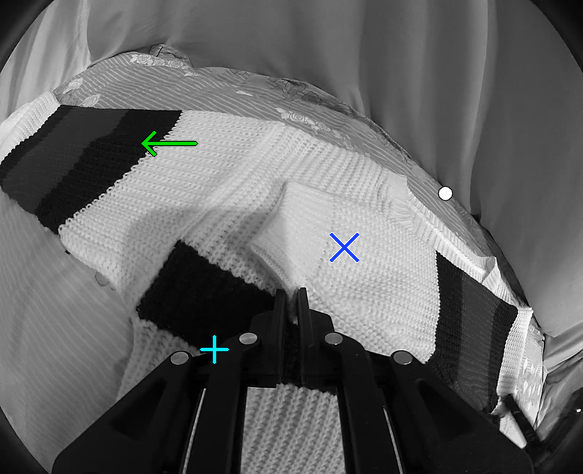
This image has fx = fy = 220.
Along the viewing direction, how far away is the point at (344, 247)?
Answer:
Approx. 0.152 metres
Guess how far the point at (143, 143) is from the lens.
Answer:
Approx. 0.139 metres
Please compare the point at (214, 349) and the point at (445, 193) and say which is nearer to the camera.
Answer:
The point at (214, 349)
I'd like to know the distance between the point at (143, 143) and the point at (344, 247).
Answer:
Approx. 0.175 metres
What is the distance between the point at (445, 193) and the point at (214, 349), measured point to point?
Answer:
Approx. 0.400 metres
